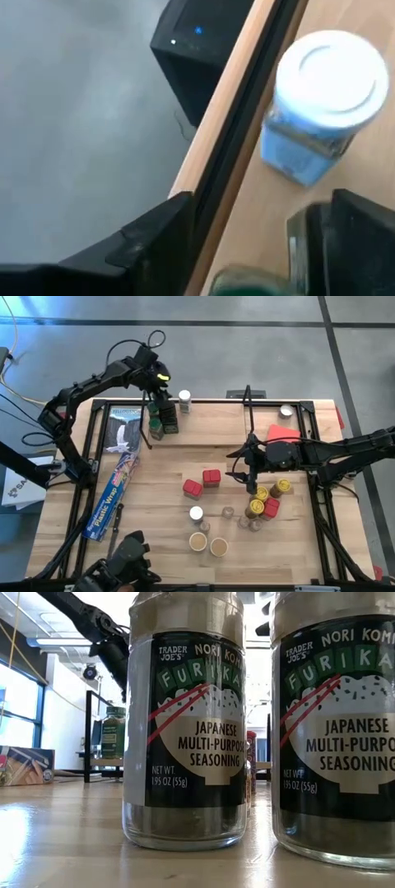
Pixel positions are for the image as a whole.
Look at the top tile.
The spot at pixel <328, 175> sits 21.0 centimetres from the camera.
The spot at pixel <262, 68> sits 24.9 centimetres from the camera.
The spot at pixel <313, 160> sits 15.3 centimetres from the camera.
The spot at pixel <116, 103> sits 127.2 centimetres from the camera.
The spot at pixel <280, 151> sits 16.6 centimetres from the camera.
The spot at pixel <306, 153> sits 14.9 centimetres from the camera.
